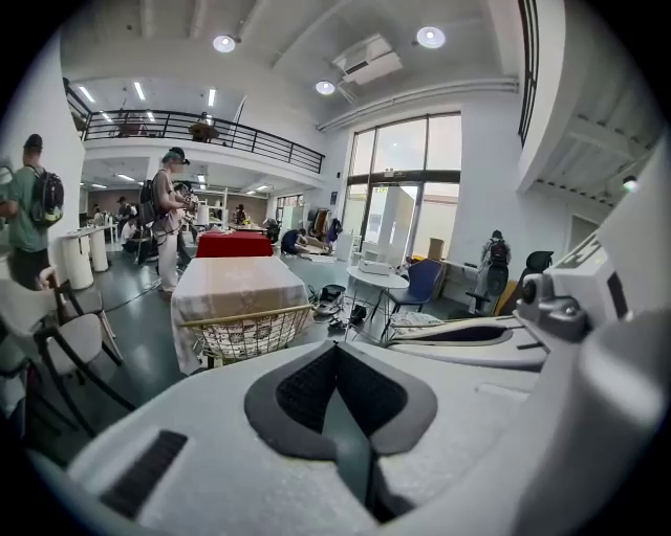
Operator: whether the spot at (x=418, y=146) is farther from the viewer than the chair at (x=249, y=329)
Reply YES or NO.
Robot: YES.
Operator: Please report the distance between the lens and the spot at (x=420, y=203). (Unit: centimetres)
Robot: ~349.0 centimetres.
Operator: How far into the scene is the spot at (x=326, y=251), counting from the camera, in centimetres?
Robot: ~482.7 centimetres.
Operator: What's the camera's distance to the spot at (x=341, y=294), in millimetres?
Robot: ~2007 millimetres.
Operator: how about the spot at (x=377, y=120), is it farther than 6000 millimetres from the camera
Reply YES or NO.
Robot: NO.
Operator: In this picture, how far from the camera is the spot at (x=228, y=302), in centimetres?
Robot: ~60.5 centimetres.
